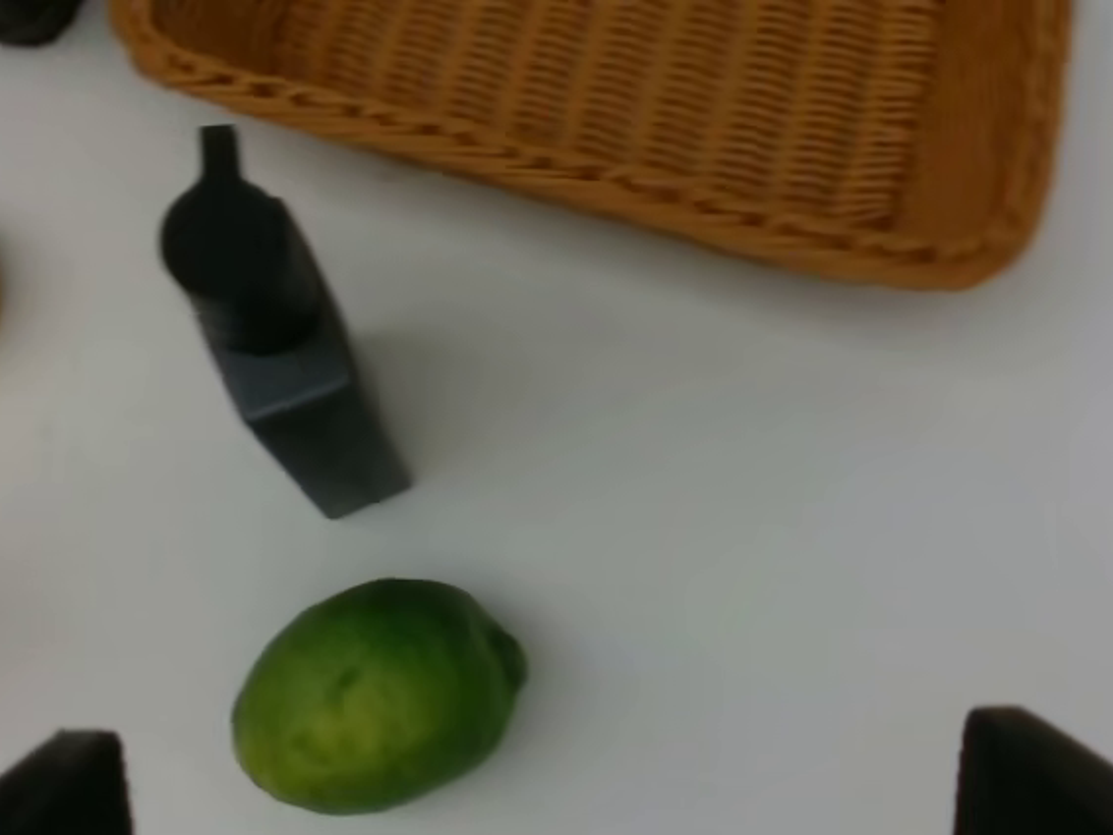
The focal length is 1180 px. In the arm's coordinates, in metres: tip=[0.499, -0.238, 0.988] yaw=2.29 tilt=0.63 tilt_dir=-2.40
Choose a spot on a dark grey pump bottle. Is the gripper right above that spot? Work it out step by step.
Dark grey pump bottle: at (270, 333)
Going straight down, the gripper lands at: (529, 766)
Error right in the picture ≈ -0.062 m
Error up in the picture ≈ 0.102 m
Picture right, in the arm's axes = (cos(yaw), sin(yaw)) = (cos(2.29), sin(2.29)) = (-0.659, 0.752)
Picture up, in the arm's axes = (-sin(yaw), cos(yaw)) = (-0.752, -0.659)
Move = error right × picture right + error up × picture up = -0.062 × (-0.659, 0.752) + 0.102 × (-0.752, -0.659) = (-0.036, -0.114) m
Target = tip + move = (0.499, -0.238) + (-0.036, -0.114) = (0.463, -0.352) m
Distance to move = √((-0.036)² + (-0.114)²) = 0.120 m
Lined up (within 0.02 m)? 0.120 ≥ 0.02, so no
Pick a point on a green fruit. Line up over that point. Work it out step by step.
Green fruit: at (376, 692)
Going straight down, the gripper lands at: (529, 766)
Error right in the picture ≈ -0.042 m
Error up in the picture ≈ 0.019 m
Picture right, in the arm's axes = (cos(yaw), sin(yaw)) = (cos(2.29), sin(2.29)) = (-0.659, 0.752)
Picture up, in the arm's axes = (-sin(yaw), cos(yaw)) = (-0.752, -0.659)
Move = error right × picture right + error up × picture up = -0.042 × (-0.659, 0.752) + 0.019 × (-0.752, -0.659) = (0.013, -0.044) m
Target = tip + move = (0.499, -0.238) + (0.013, -0.044) = (0.512, -0.282) m
Distance to move = √(0.013² + (-0.044)²) = 0.046 m
Lined up to begin with (within 0.02 m)? 0.046 ≥ 0.02, so no
